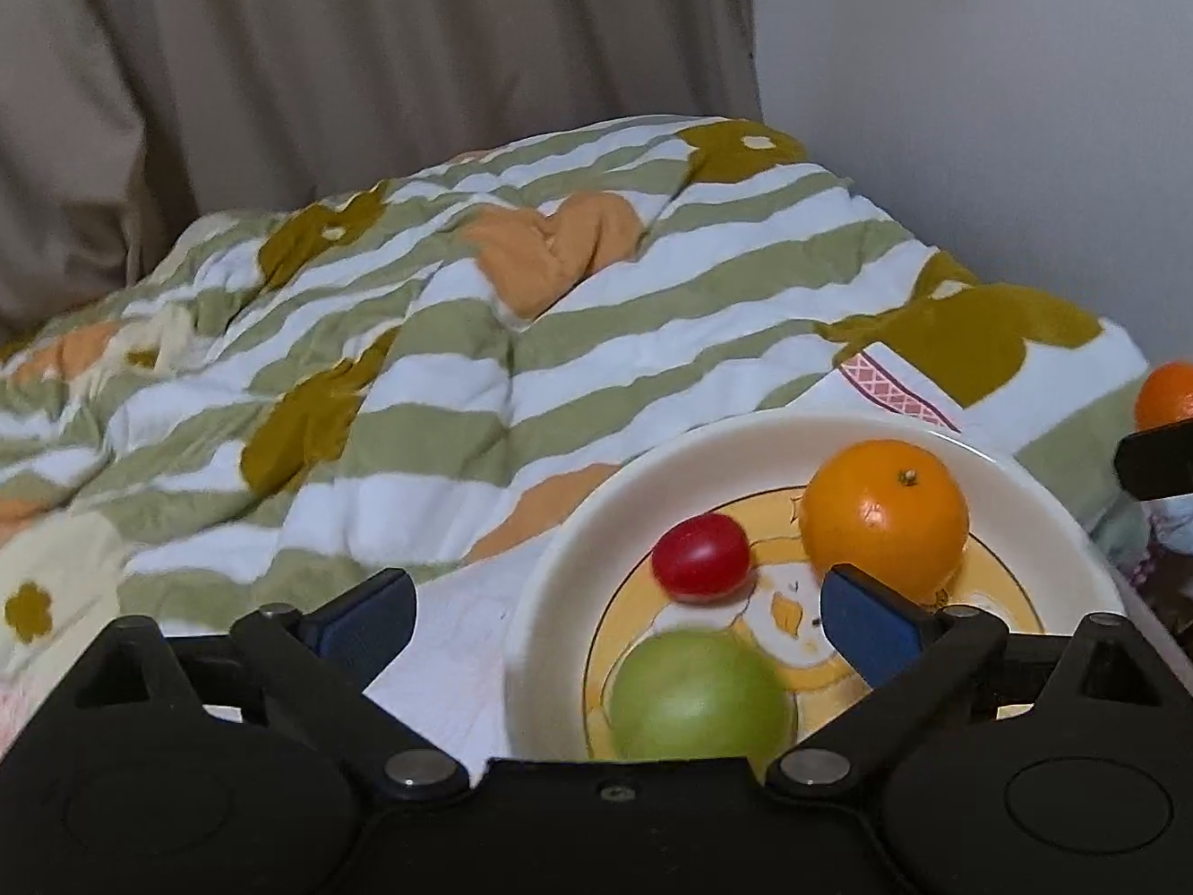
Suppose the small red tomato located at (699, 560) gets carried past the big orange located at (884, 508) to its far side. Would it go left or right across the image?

Right

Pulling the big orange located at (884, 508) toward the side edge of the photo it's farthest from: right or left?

Left

